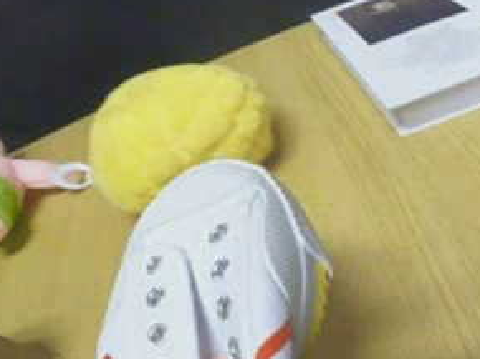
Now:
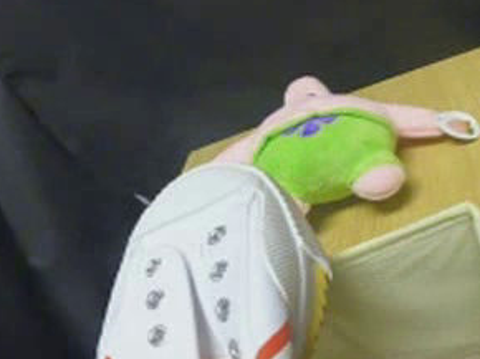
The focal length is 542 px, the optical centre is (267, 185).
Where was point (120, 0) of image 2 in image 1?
out of view
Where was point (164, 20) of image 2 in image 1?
out of view
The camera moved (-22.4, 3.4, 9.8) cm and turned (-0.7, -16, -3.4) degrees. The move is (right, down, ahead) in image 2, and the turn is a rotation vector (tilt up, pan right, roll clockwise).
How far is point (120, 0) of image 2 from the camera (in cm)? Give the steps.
In image 1: out of view, so can't triangulate
Depth by eye ≈ 73.4 cm
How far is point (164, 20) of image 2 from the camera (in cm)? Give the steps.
In image 1: out of view, so can't triangulate
Depth by eye ≈ 75.2 cm
